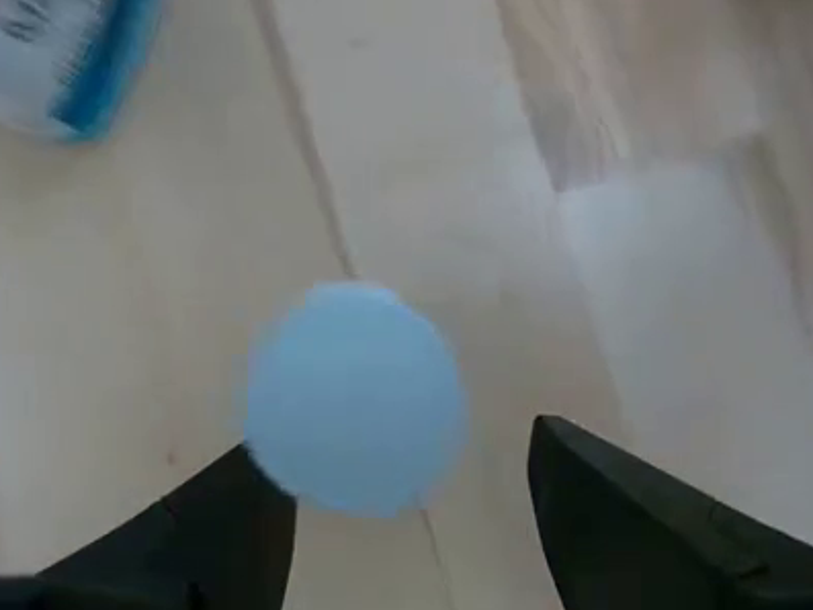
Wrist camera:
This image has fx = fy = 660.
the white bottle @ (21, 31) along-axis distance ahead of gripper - 2 cm.
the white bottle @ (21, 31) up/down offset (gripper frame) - Up by 6 cm.
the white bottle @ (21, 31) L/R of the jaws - Left.
